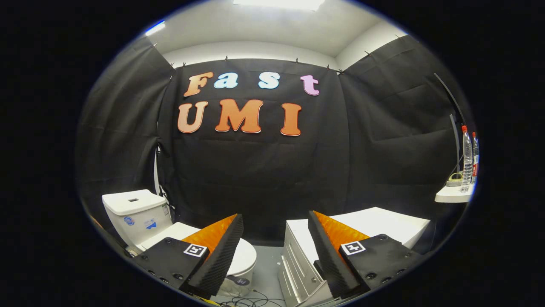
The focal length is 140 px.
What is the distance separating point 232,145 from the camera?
3.517 ft

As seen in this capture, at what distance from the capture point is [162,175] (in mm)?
1108

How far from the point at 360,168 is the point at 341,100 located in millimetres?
781

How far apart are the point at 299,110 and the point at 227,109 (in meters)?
0.627

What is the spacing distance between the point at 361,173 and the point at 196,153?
4.750 ft

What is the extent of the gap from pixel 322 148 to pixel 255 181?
0.645 meters

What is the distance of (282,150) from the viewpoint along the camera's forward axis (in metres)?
1.096

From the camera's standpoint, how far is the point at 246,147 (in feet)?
3.539

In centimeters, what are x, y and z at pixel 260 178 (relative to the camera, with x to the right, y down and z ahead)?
(-12.9, 20.3, 108.1)

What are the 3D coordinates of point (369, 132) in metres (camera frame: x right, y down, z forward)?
(0.782, -0.222, 0.946)

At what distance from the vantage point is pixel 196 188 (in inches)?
42.55

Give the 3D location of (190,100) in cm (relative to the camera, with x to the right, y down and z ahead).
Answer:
(-85.7, -63.0, 105.0)

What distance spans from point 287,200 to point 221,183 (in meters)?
0.581

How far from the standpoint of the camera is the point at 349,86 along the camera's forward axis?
3.665ft

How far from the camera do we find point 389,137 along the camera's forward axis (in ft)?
2.429

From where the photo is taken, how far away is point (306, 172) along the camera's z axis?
1114 millimetres

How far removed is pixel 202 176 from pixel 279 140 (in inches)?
29.97

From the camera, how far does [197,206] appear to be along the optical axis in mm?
1093
